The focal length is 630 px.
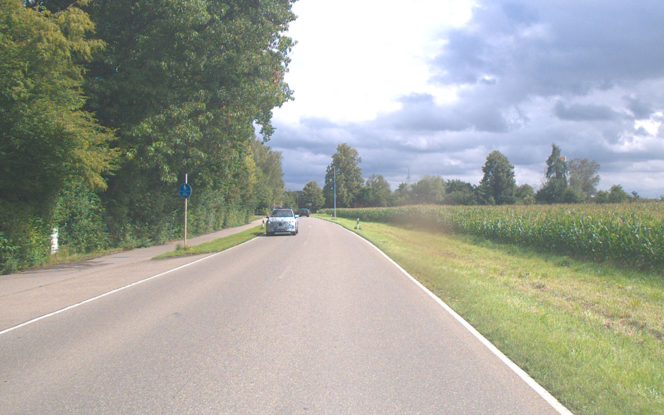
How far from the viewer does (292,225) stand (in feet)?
132

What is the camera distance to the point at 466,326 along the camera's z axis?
842 centimetres

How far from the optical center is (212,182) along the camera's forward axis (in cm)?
4870

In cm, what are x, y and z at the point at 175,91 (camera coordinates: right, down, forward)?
(-745, -527, 3019)

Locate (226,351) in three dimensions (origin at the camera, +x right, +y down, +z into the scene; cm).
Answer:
(-114, 149, 684)

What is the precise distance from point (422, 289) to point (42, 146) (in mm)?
12018

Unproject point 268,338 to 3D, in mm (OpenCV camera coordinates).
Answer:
(-765, 1513, 7599)

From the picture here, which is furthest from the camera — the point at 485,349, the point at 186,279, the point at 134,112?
the point at 134,112

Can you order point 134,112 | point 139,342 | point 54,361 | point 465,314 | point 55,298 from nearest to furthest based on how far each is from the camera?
1. point 54,361
2. point 139,342
3. point 465,314
4. point 55,298
5. point 134,112

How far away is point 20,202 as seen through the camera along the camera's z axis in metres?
20.1

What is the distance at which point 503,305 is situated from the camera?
10312 mm

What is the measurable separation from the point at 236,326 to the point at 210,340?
0.87 meters

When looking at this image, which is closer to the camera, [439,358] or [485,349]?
[439,358]

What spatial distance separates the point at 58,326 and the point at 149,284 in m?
5.12

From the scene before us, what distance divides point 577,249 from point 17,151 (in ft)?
61.7

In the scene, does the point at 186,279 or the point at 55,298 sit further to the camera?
the point at 186,279

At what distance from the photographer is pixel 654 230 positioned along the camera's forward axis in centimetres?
1724

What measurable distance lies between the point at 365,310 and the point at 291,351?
3.06 meters

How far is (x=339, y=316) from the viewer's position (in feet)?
29.9

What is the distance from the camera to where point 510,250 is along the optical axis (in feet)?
88.1

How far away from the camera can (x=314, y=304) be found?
10290mm

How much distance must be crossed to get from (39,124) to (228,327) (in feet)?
41.9

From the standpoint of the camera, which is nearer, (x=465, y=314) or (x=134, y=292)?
(x=465, y=314)
